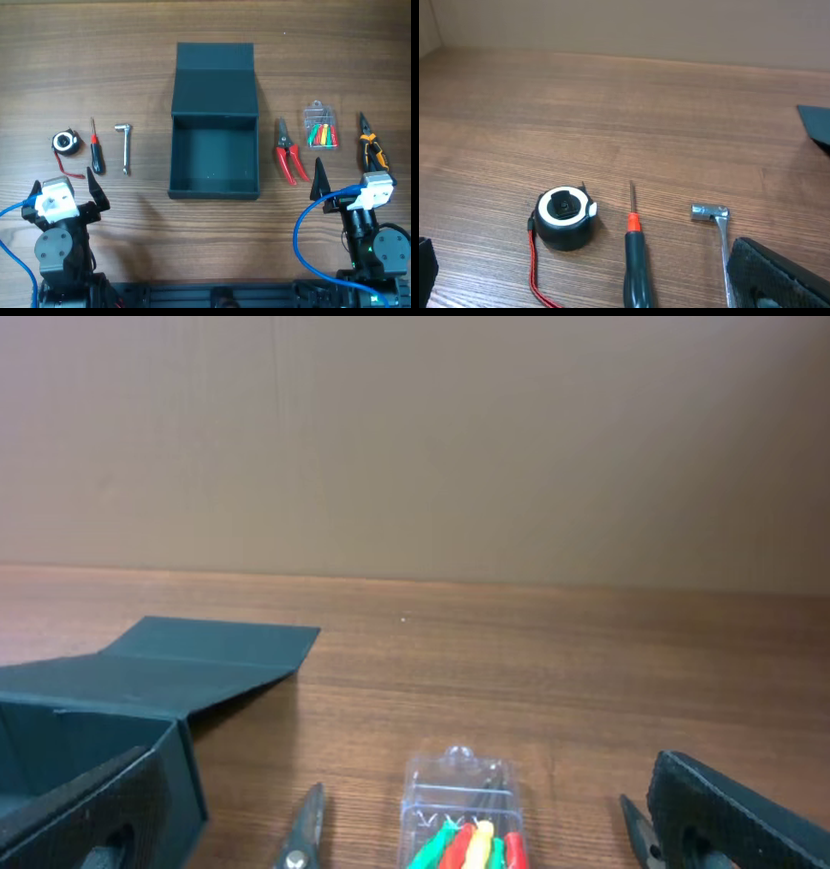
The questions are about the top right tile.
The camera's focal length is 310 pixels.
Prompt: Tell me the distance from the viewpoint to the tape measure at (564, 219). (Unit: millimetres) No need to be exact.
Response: 264 millimetres

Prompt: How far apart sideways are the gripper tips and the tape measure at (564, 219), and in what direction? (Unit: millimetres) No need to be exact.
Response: left 18 millimetres

